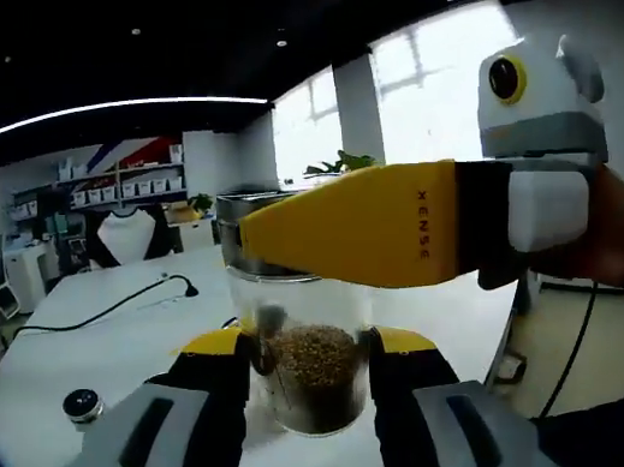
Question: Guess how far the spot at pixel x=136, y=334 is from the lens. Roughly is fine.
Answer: Around 37 cm.

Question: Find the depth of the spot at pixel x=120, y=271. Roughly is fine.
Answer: About 79 cm.

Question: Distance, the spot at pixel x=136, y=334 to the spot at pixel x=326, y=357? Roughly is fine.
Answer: roughly 47 cm

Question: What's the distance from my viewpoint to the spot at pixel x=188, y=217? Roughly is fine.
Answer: Close to 275 cm.

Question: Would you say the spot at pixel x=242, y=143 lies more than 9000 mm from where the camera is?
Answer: no

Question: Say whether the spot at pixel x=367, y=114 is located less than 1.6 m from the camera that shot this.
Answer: no

